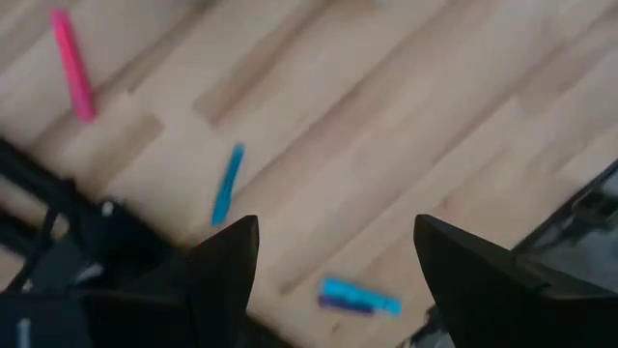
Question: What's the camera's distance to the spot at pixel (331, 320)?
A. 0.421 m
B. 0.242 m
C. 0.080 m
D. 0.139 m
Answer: A

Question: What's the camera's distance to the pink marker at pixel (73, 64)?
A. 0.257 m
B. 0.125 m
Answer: A

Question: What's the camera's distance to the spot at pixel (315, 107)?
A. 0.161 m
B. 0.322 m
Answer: B

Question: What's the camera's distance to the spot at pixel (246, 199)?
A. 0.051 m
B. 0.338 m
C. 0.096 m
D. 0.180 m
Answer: B

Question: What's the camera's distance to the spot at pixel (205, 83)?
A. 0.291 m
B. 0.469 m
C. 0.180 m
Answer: A

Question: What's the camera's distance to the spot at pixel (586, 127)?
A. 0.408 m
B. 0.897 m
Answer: A

